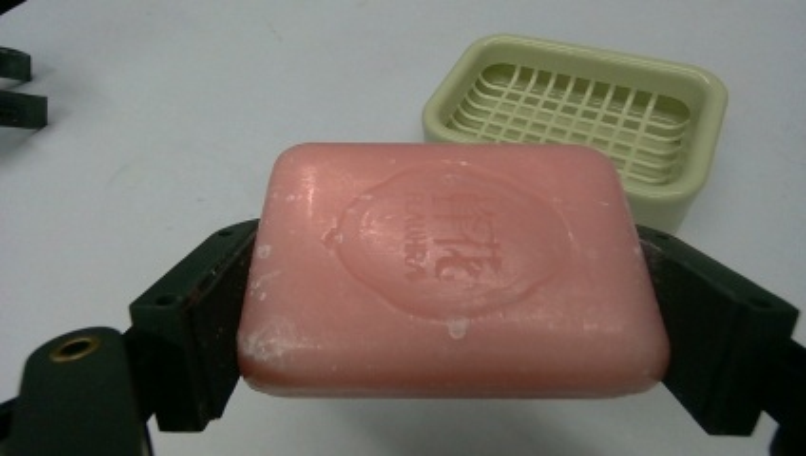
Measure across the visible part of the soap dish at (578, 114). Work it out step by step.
Actual span ≈ 12.4 cm
Edges: (458, 62), (711, 162)
Span in pixels = √((711 - 458)² + (162 - 62)²) = 272 px
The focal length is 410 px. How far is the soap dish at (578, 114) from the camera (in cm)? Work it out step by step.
Depth = focal length × actual span / span in pixels = 410 × 12.4 / 272 = 18.7 cm
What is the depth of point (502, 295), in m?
0.071
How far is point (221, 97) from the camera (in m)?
0.287
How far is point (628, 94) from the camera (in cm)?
20.5
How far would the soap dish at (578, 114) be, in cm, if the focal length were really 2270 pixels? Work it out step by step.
Depth = focal length × actual span / span in pixels = 2270 × 12.4 / 272 = 103.5 cm
